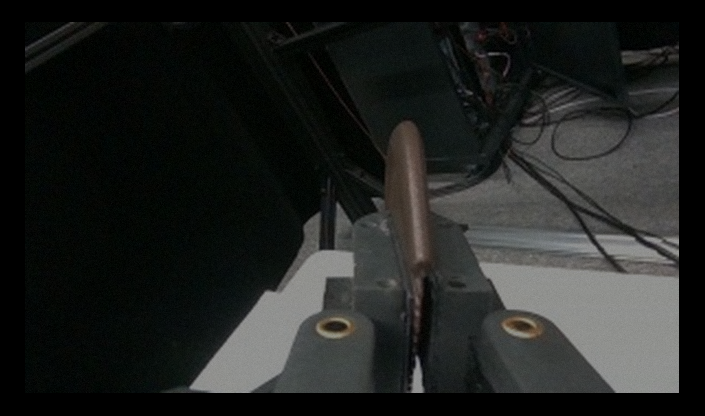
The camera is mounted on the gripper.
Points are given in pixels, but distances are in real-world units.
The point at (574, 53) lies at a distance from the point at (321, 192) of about 0.97m.
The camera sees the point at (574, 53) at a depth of 1.61m.
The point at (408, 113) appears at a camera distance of 1.59m.
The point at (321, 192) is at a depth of 1.57m.
